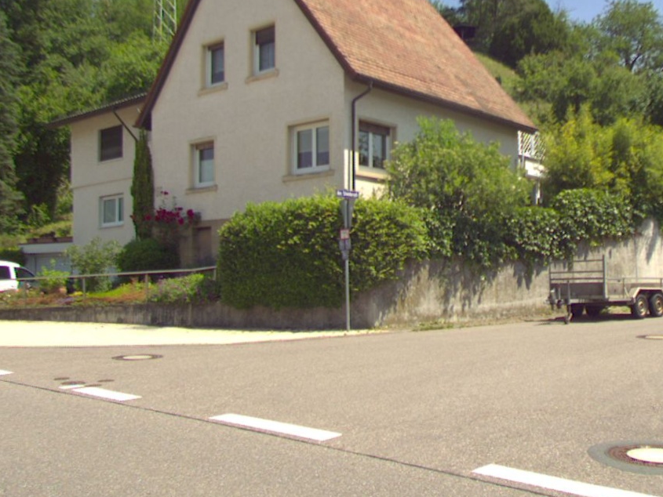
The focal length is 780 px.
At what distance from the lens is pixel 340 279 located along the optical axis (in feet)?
53.8

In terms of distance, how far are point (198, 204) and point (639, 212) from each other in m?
12.9

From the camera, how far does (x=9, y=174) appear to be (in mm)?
41788

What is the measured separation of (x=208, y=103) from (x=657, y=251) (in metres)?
14.0

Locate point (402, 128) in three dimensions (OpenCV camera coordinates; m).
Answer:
(1.94, -3.13, 20.86)

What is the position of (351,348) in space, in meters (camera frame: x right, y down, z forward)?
(0.37, 1.67, 13.48)

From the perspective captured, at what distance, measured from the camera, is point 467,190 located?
18235 millimetres

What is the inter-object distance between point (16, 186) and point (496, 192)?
1296 inches

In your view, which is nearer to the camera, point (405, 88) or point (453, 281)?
point (453, 281)

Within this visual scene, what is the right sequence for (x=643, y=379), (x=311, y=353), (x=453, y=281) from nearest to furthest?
(x=643, y=379)
(x=311, y=353)
(x=453, y=281)

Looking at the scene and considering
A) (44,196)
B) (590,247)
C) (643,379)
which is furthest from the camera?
(44,196)

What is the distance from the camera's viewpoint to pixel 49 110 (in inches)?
1716

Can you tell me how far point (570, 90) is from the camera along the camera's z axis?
4043 cm

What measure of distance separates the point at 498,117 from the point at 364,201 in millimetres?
8314

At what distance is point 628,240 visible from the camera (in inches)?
880

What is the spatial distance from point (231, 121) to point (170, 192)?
3.29 m

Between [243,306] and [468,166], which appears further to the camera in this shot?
[468,166]

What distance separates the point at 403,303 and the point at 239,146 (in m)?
7.25

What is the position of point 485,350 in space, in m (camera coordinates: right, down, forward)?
(2.56, 1.64, 12.83)

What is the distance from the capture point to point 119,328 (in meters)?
17.5

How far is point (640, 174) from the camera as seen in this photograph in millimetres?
22675

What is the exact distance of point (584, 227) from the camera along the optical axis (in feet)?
68.8

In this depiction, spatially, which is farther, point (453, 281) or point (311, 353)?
point (453, 281)
